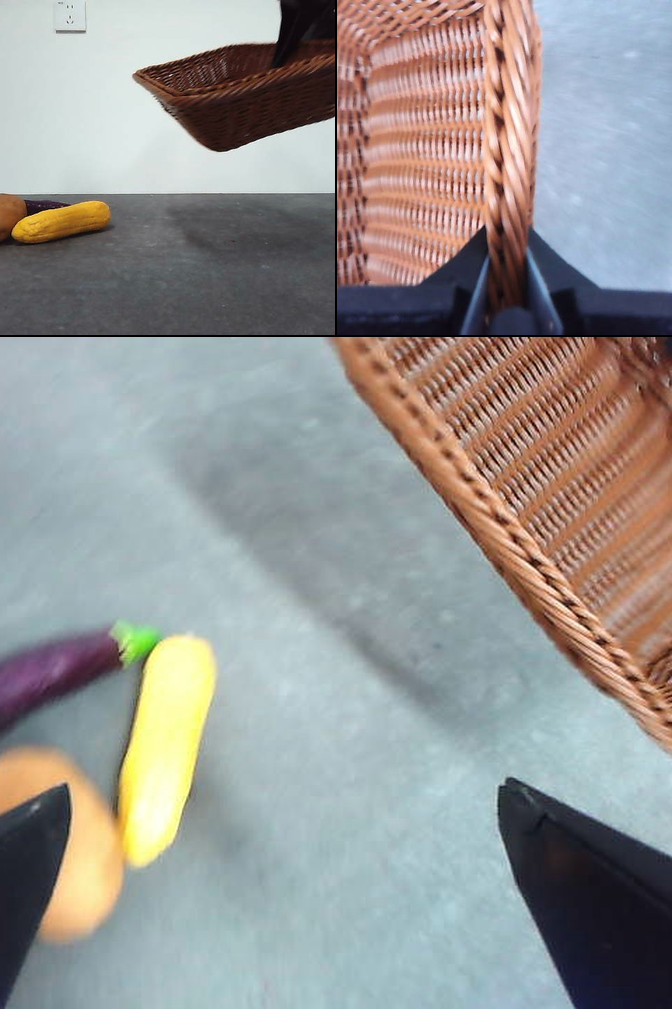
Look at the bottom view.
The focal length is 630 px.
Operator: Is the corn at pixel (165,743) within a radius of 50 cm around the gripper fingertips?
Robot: Yes.
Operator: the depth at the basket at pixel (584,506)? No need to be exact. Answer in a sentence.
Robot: The z-distance from the camera to the basket at pixel (584,506) is 36 cm.
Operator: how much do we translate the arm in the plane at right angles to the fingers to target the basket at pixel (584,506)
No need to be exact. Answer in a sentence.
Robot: Centering the claw on the basket at pixel (584,506) means moving it 17 cm to the right and 3 cm up.
